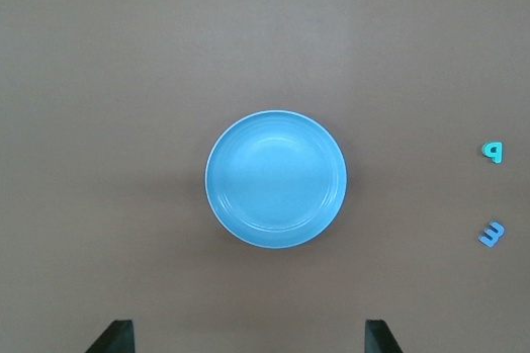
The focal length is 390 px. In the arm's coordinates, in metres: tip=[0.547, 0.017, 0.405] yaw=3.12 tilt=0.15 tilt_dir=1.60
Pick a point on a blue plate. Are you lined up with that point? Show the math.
Blue plate: at (275, 175)
Where the gripper would land: (265, 156)
Offset right in the picture: about 0.014 m
Offset up in the picture: about -0.028 m
Picture right, in the arm's axes = (cos(yaw), sin(yaw)) = (cos(3.12), sin(3.12)) = (-1.000, 0.022)
Picture up, in the arm's axes = (-sin(yaw), cos(yaw)) = (-0.022, -1.000)
Move = offset right * picture right + offset up * picture up = 0.014 * (-1.000, 0.022) + (-0.028) * (-0.022, -1.000) = (-0.013, 0.028) m
New position = tip + move = (0.547, 0.017) + (-0.013, 0.028) = (0.534, 0.045) m
Distance to move = sqrt((-0.013)^2 + 0.028^2) = 0.031 m
Lined up (within 0.02 m)? 0.031 >= 0.02, so no
